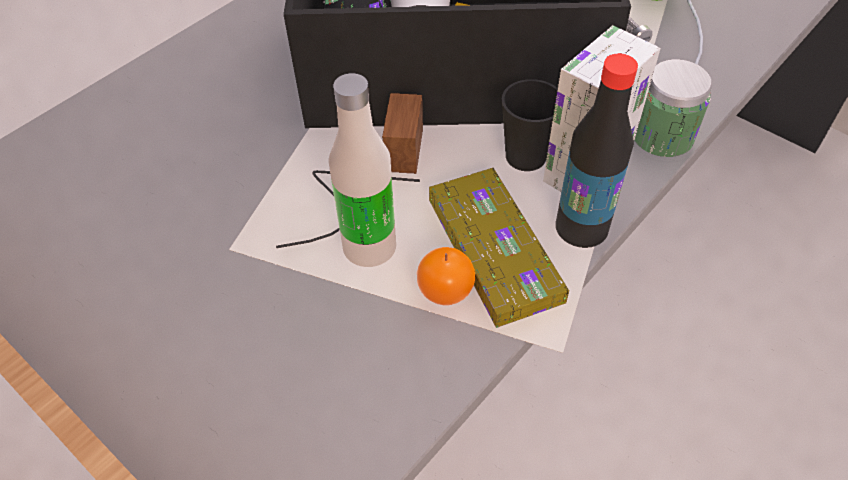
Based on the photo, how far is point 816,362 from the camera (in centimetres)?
179.9

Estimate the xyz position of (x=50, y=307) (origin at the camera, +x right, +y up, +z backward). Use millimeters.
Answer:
(-395, -71, -800)

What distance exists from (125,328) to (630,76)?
55.7 cm

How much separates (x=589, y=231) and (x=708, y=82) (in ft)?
0.750

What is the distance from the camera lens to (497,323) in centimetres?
76.8

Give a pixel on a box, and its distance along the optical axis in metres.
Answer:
(498, 247), 0.807 metres

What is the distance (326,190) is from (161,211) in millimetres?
192

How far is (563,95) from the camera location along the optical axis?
785 millimetres

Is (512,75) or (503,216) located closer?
(503,216)

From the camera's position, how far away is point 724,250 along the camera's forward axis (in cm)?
200.6

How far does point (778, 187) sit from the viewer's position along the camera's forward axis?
2139mm

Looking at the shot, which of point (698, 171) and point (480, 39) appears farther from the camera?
point (698, 171)

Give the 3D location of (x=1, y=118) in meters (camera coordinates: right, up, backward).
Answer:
(-1.318, 0.379, -2.360)

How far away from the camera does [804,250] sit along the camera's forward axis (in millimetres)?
2002

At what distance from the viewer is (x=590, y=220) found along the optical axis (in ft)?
2.622

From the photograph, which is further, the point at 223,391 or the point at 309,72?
the point at 309,72

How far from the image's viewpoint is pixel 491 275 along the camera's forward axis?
785 millimetres

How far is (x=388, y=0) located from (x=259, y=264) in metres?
0.381

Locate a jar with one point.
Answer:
(674, 108)
